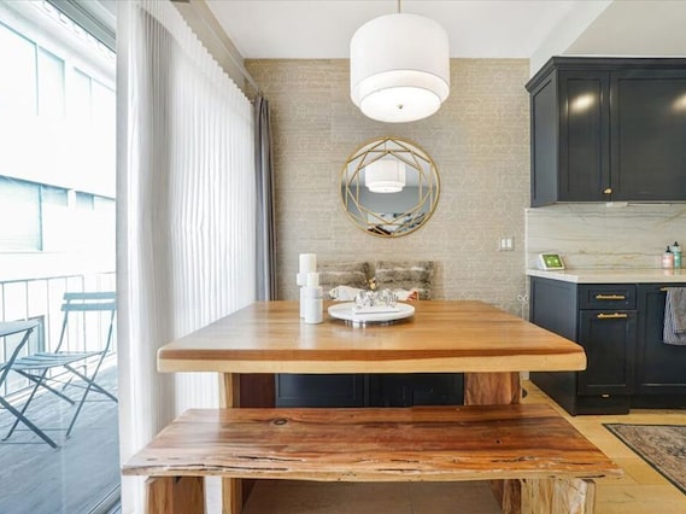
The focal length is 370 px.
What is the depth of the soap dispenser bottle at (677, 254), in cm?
312.5
